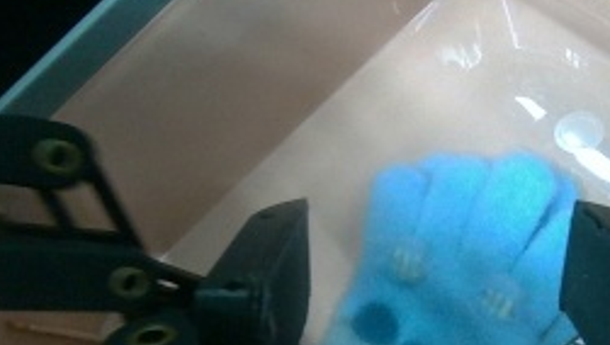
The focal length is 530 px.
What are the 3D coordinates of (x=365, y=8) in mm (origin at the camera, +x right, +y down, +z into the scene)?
(24, -62, 204)

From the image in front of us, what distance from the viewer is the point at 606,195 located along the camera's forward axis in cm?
15.9

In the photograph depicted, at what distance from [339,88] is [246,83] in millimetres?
42

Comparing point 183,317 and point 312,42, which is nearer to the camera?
point 183,317

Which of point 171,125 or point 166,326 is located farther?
point 171,125

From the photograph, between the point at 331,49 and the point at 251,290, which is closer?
the point at 251,290

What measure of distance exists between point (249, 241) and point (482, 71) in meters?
0.141

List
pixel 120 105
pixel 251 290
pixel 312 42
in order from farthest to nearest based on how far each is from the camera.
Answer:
pixel 312 42 → pixel 120 105 → pixel 251 290

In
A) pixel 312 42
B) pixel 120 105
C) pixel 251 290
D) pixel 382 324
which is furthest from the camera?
pixel 312 42

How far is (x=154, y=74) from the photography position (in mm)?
179

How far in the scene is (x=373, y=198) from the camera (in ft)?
0.570

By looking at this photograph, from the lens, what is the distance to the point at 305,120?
0.223 metres

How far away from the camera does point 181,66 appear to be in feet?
0.597

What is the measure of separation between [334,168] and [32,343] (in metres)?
0.126

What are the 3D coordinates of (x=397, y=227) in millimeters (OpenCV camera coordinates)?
(30, 17, 165)

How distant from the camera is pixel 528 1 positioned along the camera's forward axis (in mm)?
199

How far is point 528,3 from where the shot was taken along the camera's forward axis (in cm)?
19.9

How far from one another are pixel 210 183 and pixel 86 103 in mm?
58

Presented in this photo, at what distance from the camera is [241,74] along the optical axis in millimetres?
195

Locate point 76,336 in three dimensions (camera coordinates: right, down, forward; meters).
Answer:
(-0.087, 0.064, 0.213)

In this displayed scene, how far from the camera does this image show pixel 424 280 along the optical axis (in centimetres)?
15.6

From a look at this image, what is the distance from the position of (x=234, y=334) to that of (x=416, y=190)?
0.107m
